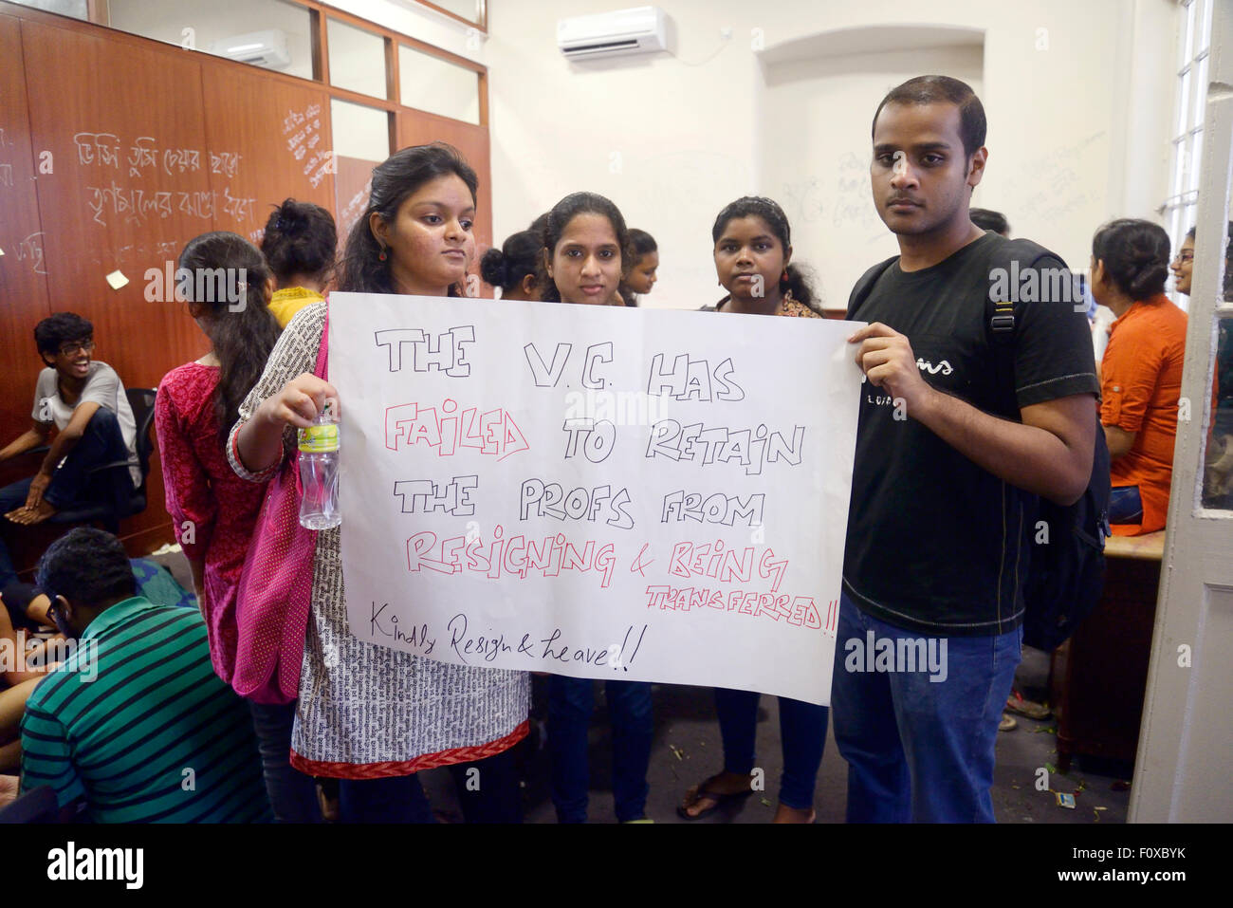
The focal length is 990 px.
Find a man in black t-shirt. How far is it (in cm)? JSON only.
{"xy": [948, 471], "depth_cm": 141.7}
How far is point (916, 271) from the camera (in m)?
1.460
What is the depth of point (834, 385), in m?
1.409
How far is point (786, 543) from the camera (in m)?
1.455
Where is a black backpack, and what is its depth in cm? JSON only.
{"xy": [1055, 526], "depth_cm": 145.1}
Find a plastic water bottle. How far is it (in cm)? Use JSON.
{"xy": [320, 472], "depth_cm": 147.8}
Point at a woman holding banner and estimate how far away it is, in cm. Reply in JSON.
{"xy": [346, 671], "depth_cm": 146.7}
